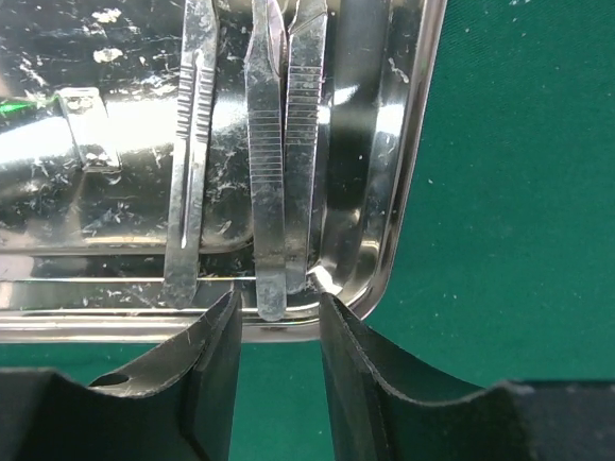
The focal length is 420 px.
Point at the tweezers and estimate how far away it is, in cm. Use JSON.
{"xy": [269, 37], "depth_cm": 10.9}
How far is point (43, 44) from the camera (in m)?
0.109
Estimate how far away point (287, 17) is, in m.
0.107
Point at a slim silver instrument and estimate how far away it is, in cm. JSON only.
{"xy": [201, 22], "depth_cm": 10.7}
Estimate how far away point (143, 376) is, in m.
0.075
